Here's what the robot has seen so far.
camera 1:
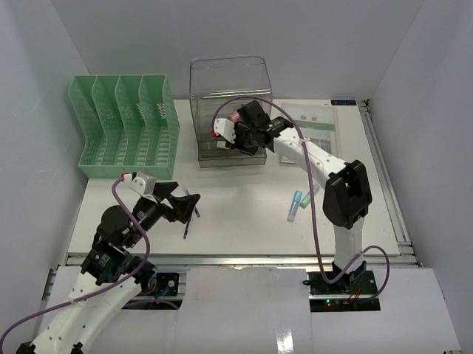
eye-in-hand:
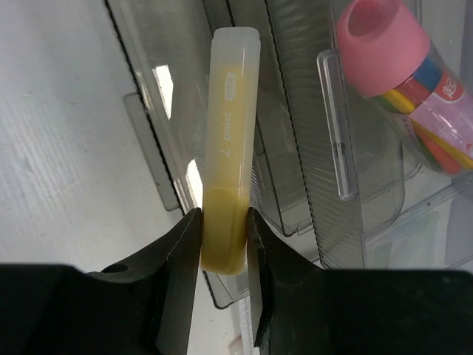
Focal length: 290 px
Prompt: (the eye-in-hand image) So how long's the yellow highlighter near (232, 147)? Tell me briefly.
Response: It's about 0.111 metres long.

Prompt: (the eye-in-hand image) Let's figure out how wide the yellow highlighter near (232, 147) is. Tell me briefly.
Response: I'd estimate 0.021 metres.

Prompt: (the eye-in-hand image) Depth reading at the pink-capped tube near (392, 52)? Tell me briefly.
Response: Somewhere near 0.133 metres.

